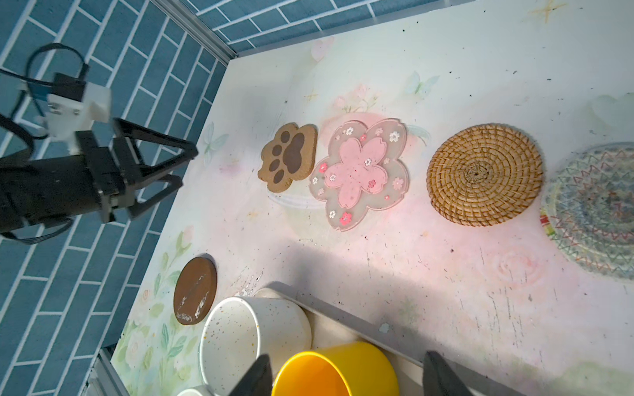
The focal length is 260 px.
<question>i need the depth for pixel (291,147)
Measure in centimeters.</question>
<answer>45.6 centimetres</answer>
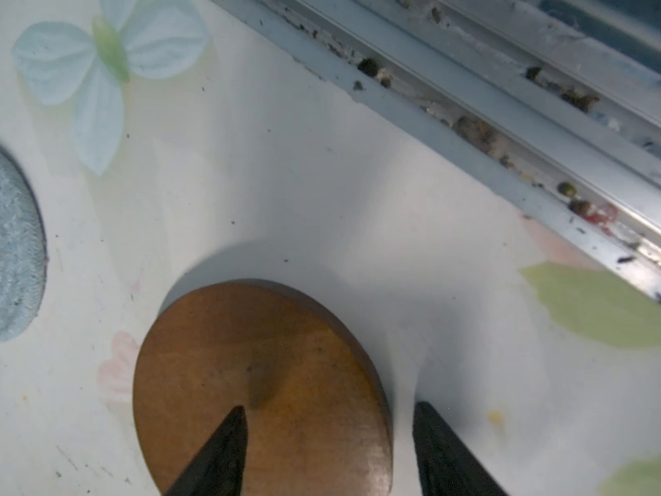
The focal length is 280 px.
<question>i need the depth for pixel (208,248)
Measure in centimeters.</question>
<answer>11.9 centimetres</answer>
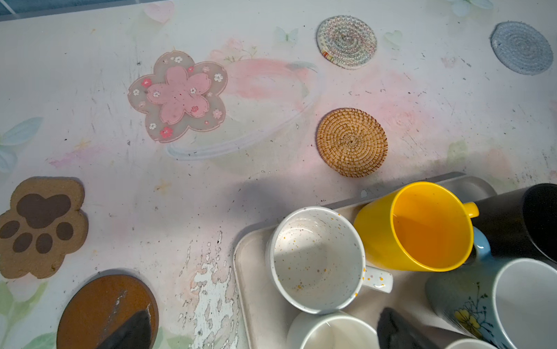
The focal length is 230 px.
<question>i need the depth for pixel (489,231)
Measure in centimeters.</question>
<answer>27.5 centimetres</answer>
